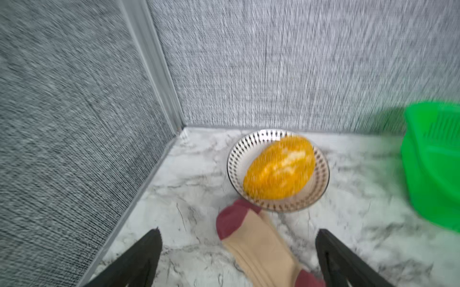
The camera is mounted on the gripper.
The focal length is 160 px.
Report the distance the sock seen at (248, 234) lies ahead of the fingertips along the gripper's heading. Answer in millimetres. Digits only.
94
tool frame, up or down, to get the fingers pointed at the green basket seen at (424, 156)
down
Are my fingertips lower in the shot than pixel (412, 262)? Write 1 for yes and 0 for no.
0
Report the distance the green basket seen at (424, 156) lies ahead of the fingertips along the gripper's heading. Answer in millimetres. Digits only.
151
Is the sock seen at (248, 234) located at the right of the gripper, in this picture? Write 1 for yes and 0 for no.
1
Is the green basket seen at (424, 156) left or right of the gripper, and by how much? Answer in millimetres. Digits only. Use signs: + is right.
+290
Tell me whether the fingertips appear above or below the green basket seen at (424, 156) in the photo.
below
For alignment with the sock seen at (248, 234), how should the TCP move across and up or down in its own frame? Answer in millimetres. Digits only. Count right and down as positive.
(+19, +127)
